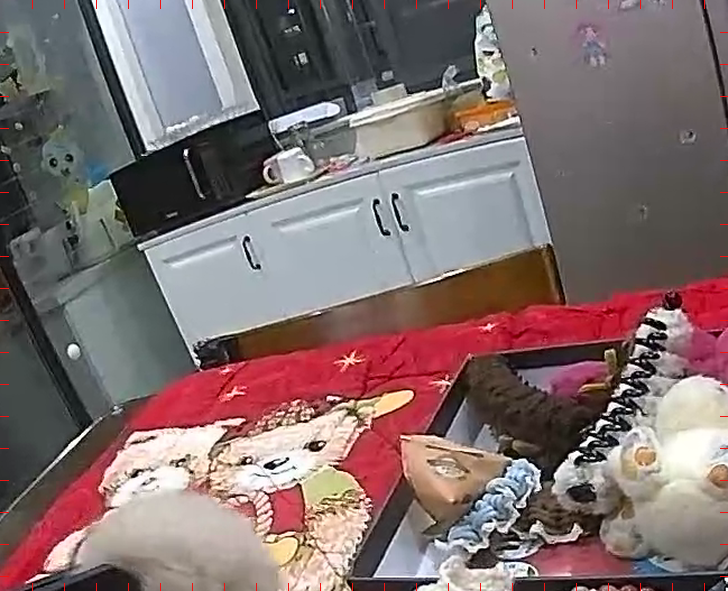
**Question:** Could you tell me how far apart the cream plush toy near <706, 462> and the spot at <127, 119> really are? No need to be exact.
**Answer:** About 8 ft, straight-line.

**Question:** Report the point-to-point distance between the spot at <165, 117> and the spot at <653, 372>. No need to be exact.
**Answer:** approx 8 ft

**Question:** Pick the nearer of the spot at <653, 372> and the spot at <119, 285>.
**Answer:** Looks like the spot at <653, 372>.

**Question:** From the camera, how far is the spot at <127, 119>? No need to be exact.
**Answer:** Estimated at 8 ft.

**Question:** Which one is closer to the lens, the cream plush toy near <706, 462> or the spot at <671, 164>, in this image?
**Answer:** The cream plush toy near <706, 462> is in front.

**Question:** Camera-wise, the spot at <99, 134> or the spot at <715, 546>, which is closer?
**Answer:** Should be the spot at <715, 546>.

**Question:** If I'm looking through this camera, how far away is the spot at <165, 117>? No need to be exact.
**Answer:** Maybe 8 ft.

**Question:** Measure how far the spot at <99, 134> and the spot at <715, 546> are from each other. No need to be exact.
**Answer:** I get 8 ft.

